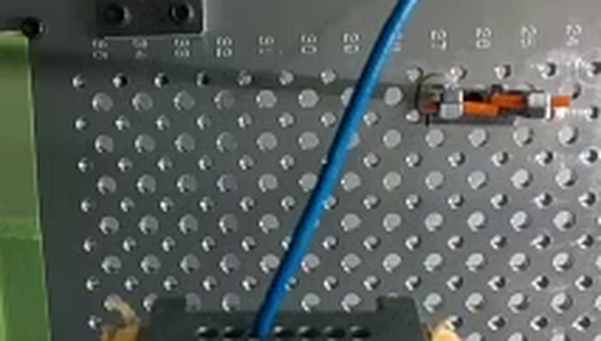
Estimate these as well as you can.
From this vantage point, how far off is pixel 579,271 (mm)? approximately 410 mm
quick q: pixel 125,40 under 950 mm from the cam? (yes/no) yes
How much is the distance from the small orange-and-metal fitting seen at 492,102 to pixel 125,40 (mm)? approximately 214 mm
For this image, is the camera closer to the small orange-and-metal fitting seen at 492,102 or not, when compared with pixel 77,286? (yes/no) yes
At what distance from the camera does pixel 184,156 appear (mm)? approximately 412 mm
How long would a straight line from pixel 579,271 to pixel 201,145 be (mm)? approximately 191 mm
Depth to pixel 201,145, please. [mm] approximately 411 mm
